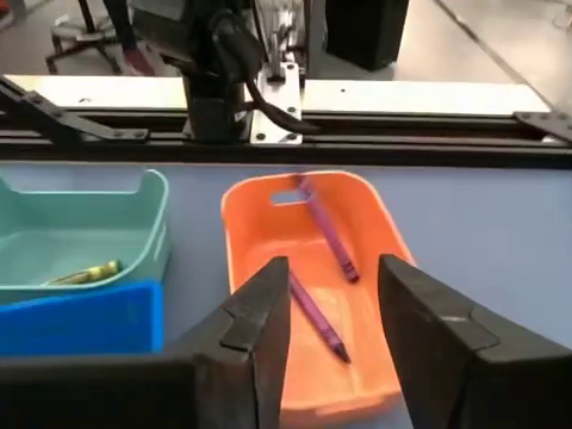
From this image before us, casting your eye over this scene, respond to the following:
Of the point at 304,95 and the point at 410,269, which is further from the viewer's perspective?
the point at 304,95

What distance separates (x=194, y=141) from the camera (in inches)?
15.02

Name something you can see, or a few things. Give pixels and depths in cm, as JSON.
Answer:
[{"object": "teal tray", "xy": [35, 232], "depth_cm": 30.5}]

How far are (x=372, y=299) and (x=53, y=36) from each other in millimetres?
3088

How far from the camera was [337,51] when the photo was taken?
2.462 metres

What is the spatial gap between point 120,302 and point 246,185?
0.108m

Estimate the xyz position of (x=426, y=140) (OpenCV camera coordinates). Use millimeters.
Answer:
(143, -76, 392)

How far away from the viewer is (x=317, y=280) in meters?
0.275

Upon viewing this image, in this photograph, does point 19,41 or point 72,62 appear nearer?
point 72,62

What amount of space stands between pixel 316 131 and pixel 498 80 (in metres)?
2.402

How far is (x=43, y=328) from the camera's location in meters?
0.210

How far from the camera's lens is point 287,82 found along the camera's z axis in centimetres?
47.3

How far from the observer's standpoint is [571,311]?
261 millimetres

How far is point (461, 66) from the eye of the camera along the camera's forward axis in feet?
8.045

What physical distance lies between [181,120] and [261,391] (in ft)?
1.281

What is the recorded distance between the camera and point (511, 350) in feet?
0.188

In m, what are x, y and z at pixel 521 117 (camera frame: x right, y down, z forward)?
(0.254, -0.105, 0.410)

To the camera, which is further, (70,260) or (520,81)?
(520,81)
